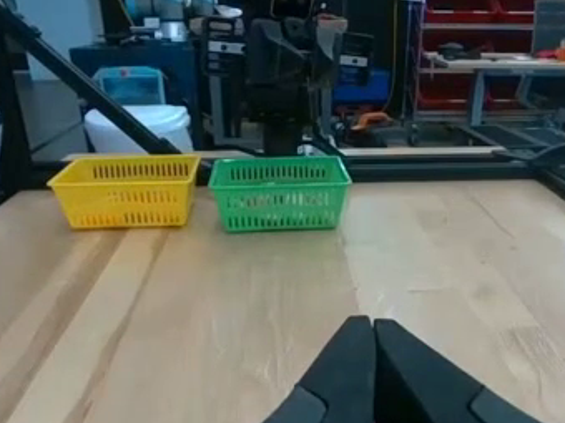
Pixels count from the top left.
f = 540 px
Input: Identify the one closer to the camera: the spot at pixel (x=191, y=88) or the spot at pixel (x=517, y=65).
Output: Between the spot at pixel (x=191, y=88) and the spot at pixel (x=517, y=65), the one closer to the camera is the spot at pixel (x=191, y=88).
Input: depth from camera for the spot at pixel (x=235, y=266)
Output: Along the camera's viewing axis, the spot at pixel (x=235, y=266) is 1.7 feet out.
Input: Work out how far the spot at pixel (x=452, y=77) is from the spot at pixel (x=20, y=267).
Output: The actual distance between the spot at pixel (x=452, y=77) and the spot at pixel (x=20, y=267) is close to 12.1 feet.
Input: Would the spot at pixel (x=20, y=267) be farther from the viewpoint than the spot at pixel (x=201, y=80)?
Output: no
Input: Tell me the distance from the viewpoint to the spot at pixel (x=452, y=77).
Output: In this image, the depth of the spot at pixel (x=452, y=77) is roughly 12.4 feet.
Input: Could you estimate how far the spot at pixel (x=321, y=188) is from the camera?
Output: Seen from the camera, the spot at pixel (x=321, y=188) lies at a depth of 1.9 feet.
